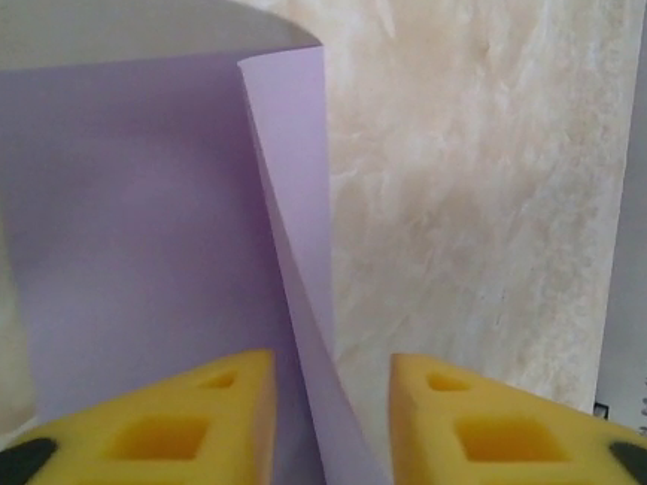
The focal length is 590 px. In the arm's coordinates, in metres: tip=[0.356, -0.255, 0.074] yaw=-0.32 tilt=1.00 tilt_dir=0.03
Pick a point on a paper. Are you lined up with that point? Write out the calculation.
Paper: pixel (166, 193)
Spot straight below the gripper: (108, 299)
Gap right in the image ≈ 0.016 m
Gap up in the image ≈ 0.020 m
Image right, in the arm's axes = (cos(yaw), sin(yaw)) = (cos(-0.32), sin(-0.32)) = (0.949, -0.315)
Image up, in the arm's axes = (-sin(yaw), cos(yaw)) = (0.315, 0.949)
Move = gap right * image right + gap up * image up = 0.016 * (0.949, -0.315) + 0.020 * (0.315, 0.949) = (0.021, 0.014) m
Target = tip + move = (0.356, -0.255) + (0.021, 0.014) = (0.377, -0.241) m
Distance to move = sqrt(0.021^2 + 0.014^2) = 0.025 m
Lined up (within 0.02 m)? 0.025 >= 0.02, so no
